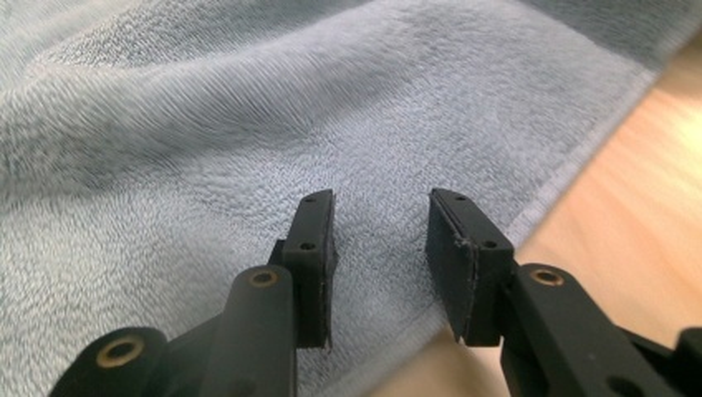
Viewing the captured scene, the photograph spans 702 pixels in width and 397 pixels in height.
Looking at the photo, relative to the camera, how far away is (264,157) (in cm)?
12.6

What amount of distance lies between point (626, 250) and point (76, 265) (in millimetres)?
176

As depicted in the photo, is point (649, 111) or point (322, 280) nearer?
point (322, 280)

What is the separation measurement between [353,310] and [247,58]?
0.114 meters

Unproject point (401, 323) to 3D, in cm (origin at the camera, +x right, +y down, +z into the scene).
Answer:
(1.3, 3.3, 9.5)

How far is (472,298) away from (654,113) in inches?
4.87

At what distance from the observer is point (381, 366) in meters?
0.091

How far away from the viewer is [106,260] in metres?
0.104

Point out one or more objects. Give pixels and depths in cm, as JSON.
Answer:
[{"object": "towel", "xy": [249, 124], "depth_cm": 13.5}]

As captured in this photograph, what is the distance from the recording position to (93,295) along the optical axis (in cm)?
9.9

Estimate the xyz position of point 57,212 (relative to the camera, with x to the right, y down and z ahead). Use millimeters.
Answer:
(-97, 5, 118)

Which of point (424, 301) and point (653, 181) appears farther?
point (653, 181)

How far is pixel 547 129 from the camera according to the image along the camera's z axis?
13.8 cm

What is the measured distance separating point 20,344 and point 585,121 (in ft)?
0.645

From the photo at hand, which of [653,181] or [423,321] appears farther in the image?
[653,181]

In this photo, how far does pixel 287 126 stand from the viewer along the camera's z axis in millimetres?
134

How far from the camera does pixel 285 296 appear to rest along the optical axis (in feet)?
0.211

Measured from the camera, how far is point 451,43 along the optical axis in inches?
6.31
